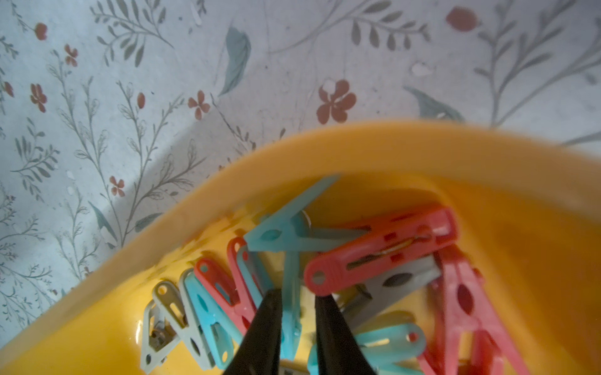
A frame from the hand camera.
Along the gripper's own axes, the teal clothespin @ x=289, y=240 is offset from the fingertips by 4 mm left, 26 mm up and 9 mm forward.
